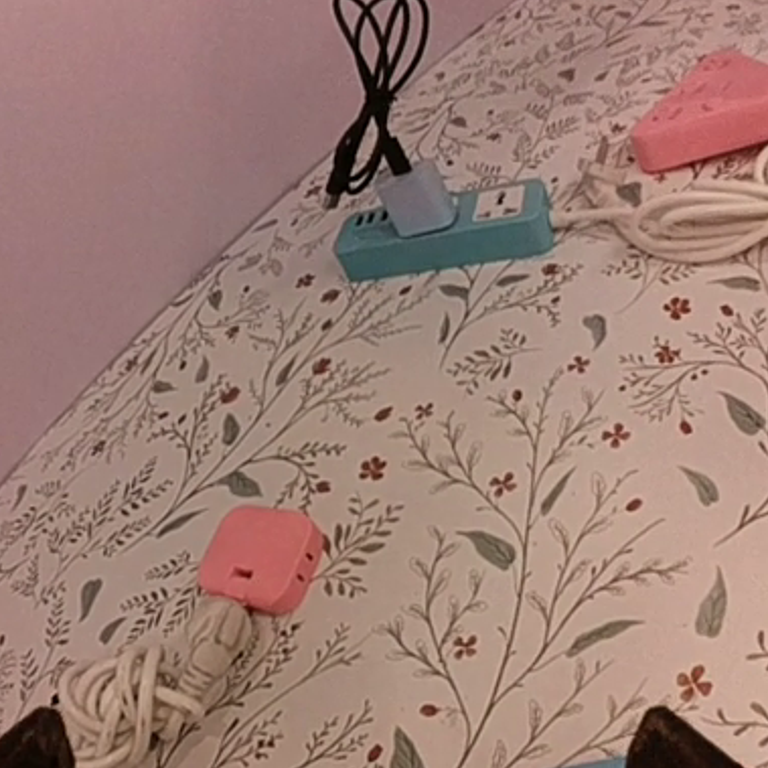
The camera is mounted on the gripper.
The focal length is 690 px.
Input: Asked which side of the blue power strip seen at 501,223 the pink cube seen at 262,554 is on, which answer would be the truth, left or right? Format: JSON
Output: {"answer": "left"}
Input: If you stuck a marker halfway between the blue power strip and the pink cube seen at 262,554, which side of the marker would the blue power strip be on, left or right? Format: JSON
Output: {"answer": "right"}
